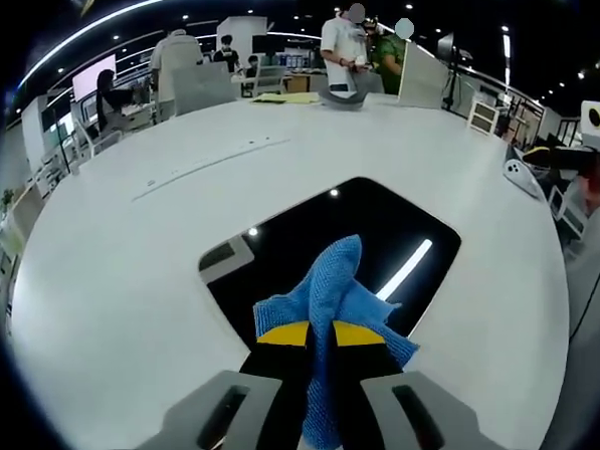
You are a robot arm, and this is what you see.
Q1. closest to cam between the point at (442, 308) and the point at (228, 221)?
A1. the point at (442, 308)

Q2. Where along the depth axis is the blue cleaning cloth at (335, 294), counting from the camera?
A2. about 12.1 cm

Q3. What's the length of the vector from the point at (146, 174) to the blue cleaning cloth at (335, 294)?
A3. about 38.7 cm

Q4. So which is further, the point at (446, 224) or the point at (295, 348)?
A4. the point at (446, 224)

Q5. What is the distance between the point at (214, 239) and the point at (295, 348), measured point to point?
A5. about 14.7 cm

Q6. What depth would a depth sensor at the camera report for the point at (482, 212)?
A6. about 23.1 cm

